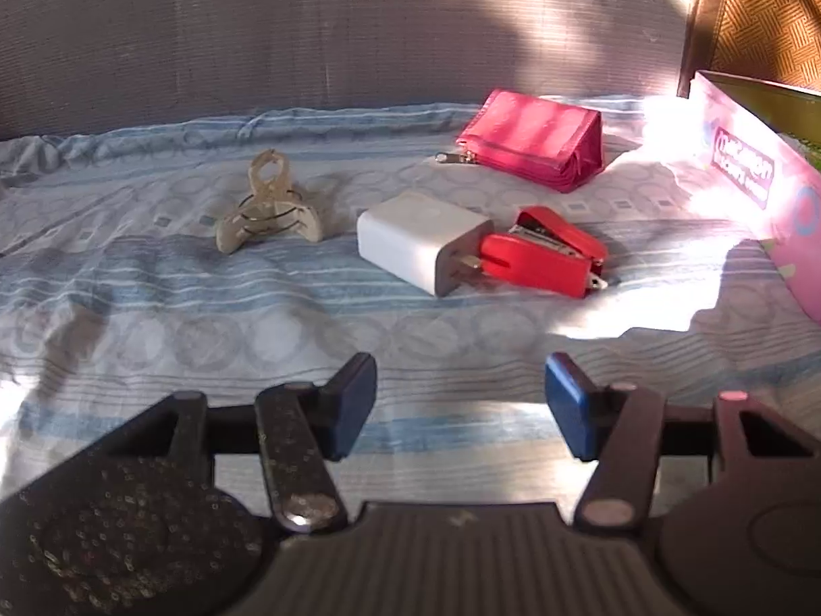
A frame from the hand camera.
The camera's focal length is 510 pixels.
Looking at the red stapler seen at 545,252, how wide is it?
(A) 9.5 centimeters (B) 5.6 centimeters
(B)
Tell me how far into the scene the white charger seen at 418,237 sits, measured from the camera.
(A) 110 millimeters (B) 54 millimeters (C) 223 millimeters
(C)
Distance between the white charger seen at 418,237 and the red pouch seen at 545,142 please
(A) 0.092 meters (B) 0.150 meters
(B)
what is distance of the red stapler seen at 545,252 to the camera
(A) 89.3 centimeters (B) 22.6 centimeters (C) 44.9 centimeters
(B)
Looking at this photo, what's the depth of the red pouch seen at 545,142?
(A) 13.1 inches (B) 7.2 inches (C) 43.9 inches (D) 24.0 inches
(A)
